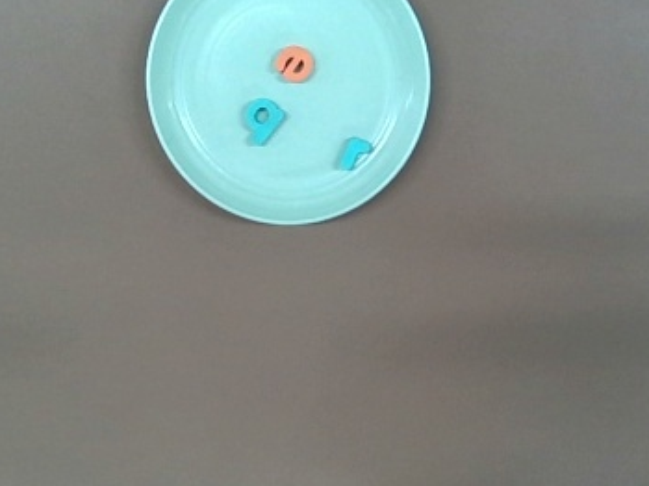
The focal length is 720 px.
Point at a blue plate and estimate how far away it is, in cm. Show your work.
Pixel: (280, 151)
Opposite edges: (147, 79), (429, 79)
Size in the image = 429 - 147 = 282 px
True size ≈ 19.7 cm
Depth = focal length * true size / size in the image = 720 * 19.7 / 282 = 50.3 cm
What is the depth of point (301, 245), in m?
0.557
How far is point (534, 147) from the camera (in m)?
0.540
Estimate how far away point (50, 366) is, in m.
0.581
